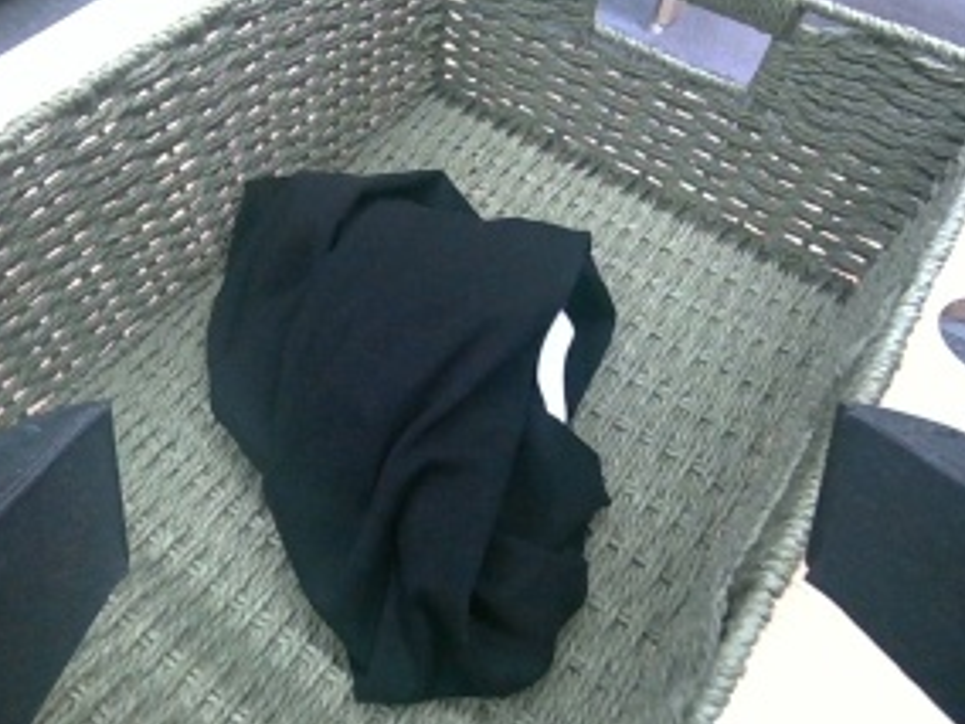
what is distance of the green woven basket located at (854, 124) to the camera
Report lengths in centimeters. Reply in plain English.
The green woven basket located at (854, 124) has a depth from the camera of 30cm.
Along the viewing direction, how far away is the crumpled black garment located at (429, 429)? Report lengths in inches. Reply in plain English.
The distance between the lens and the crumpled black garment located at (429, 429) is 10in.
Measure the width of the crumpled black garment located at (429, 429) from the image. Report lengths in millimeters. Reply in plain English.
The width across the crumpled black garment located at (429, 429) works out to 128mm.
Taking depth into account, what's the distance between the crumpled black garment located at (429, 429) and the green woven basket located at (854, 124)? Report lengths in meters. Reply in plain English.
From the crumpled black garment located at (429, 429) to the green woven basket located at (854, 124) it is 0.22m.
